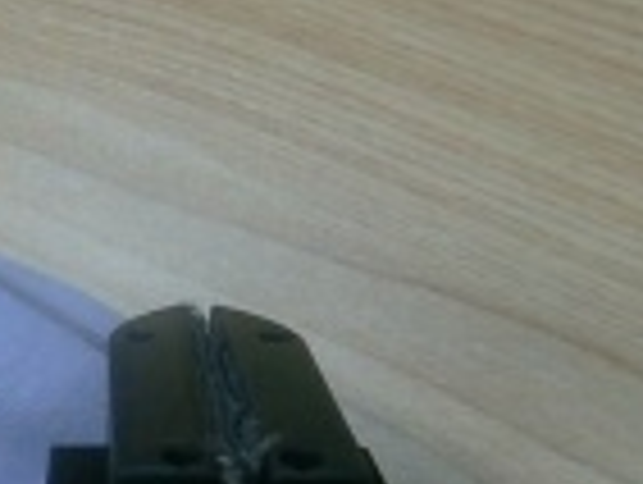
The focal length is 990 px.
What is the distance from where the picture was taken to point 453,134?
0.163m

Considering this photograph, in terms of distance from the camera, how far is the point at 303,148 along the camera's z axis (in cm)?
16.1

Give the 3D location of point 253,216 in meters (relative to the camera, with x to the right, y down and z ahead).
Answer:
(-0.011, -0.004, 0.154)

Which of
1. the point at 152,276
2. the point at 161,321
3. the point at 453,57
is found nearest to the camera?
the point at 161,321

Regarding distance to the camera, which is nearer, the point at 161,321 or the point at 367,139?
the point at 161,321

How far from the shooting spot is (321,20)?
175 mm

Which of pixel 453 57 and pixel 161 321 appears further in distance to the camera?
pixel 453 57

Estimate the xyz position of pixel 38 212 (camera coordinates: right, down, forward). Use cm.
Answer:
(-4.5, -0.5, 15.3)

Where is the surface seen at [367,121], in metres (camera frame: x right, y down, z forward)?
(0.006, -0.019, 0.164)

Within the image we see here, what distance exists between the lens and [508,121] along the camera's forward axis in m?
0.165

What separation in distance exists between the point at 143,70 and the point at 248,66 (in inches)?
0.69

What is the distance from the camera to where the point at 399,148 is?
0.162 m

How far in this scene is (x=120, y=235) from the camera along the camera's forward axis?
0.152 m

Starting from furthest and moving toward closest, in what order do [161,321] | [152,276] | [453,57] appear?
[453,57] > [152,276] > [161,321]

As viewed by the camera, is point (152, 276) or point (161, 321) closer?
point (161, 321)

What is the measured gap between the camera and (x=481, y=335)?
0.145 m

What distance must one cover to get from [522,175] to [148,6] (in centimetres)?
6.9

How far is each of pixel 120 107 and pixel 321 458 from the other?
3.95 inches

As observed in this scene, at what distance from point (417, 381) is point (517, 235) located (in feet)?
0.091

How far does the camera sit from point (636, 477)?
0.445 ft

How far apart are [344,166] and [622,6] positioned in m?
0.053

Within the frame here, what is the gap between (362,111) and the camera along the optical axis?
0.541ft
